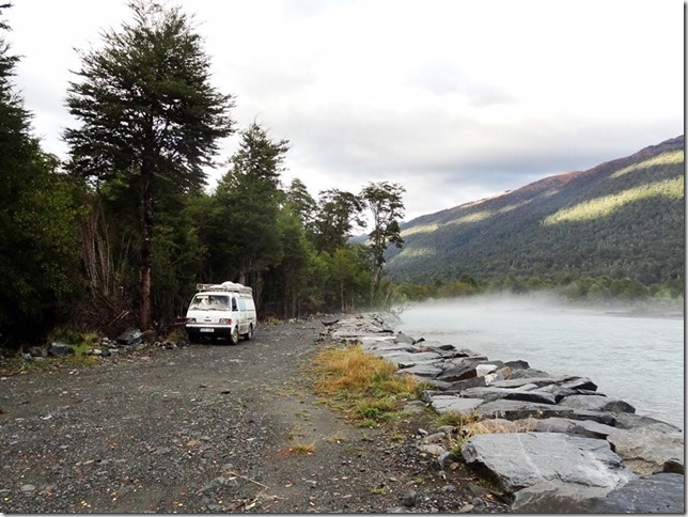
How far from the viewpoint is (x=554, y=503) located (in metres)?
3.65

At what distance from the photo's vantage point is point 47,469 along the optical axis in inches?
188

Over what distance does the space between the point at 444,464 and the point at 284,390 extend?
4.71m

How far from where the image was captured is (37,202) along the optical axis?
12383 millimetres

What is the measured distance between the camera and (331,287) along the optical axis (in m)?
54.3

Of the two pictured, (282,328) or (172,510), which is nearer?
(172,510)

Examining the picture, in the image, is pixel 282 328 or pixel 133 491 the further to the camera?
pixel 282 328

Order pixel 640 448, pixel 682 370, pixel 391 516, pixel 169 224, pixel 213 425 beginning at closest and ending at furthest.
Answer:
1. pixel 391 516
2. pixel 640 448
3. pixel 213 425
4. pixel 682 370
5. pixel 169 224

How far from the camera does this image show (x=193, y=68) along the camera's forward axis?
1766cm

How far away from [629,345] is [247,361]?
19.8 metres

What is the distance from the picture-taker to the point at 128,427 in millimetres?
6207

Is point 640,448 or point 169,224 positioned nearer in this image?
point 640,448

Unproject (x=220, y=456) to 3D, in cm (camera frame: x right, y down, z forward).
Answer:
(-140, 225, 511)

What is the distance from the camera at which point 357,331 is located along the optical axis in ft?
71.4

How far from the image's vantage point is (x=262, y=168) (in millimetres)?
31297

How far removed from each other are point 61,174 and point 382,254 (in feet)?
140

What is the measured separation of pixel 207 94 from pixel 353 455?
16128 millimetres

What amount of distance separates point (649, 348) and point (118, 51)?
26.0 metres

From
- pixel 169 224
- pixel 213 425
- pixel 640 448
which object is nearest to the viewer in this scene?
pixel 640 448

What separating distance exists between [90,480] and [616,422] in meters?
6.92

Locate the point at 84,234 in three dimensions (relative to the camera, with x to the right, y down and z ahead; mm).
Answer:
(-9721, -902, 16859)

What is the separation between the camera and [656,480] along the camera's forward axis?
400 cm

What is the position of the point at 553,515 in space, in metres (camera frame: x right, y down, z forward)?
(1.67, 2.04, 3.56)
